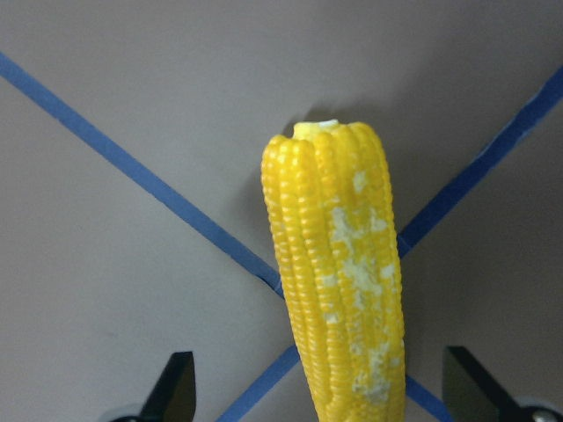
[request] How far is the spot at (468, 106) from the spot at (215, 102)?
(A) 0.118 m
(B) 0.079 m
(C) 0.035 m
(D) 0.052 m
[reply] A
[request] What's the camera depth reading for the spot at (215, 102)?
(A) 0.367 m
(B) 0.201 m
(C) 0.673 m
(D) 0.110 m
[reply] B
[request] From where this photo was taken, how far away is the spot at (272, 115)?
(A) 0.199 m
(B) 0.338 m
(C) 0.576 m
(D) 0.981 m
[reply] A
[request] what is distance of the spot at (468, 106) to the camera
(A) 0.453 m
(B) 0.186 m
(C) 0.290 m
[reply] B
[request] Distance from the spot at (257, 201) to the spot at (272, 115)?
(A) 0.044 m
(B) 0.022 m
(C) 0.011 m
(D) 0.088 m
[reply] A
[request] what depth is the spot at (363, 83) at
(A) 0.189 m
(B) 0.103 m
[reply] A
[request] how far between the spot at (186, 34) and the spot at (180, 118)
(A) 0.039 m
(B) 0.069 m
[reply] A
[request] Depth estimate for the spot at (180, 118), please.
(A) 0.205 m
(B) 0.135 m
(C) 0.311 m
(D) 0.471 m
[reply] A
